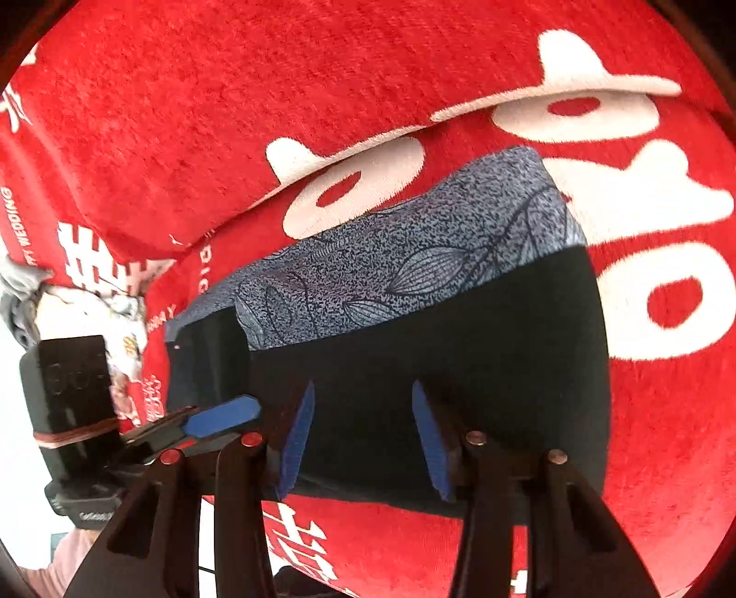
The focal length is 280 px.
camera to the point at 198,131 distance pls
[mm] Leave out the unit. 156
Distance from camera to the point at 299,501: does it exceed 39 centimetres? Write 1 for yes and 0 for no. 0
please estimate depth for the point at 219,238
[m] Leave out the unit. 0.332
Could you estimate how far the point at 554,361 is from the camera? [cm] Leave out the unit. 9.5
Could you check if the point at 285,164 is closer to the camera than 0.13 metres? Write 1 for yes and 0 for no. 0
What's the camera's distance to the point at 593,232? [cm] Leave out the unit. 10.7
